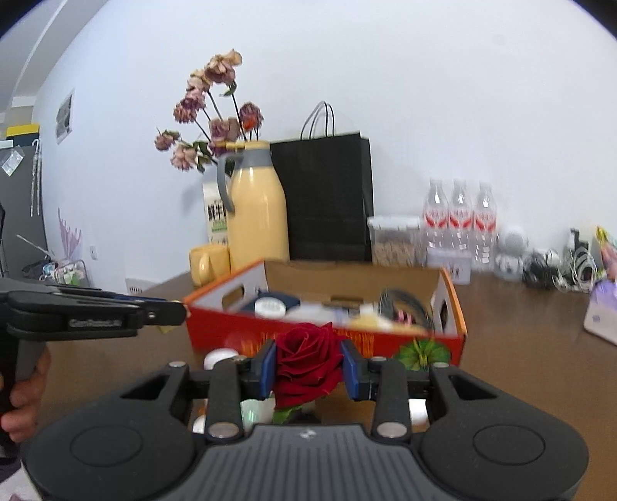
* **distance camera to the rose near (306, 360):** 126 millimetres.
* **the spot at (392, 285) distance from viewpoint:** 468 millimetres.
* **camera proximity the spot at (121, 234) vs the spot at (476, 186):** The spot at (476, 186).
